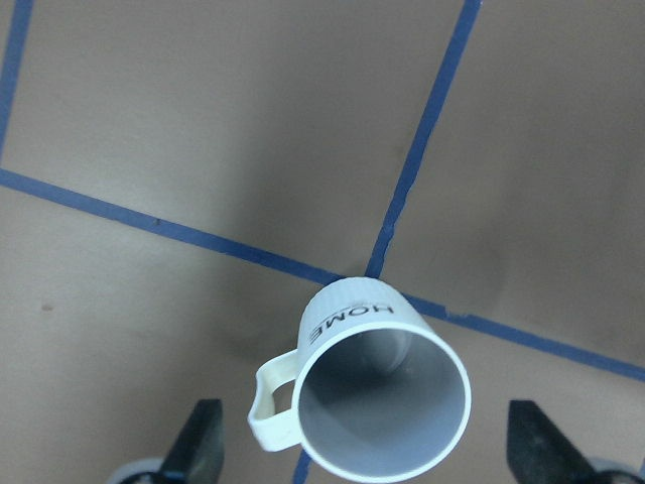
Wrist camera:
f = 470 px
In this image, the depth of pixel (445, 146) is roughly 13 in.
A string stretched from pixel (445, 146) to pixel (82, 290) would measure 11 in.
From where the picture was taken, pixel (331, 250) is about 13 in away.
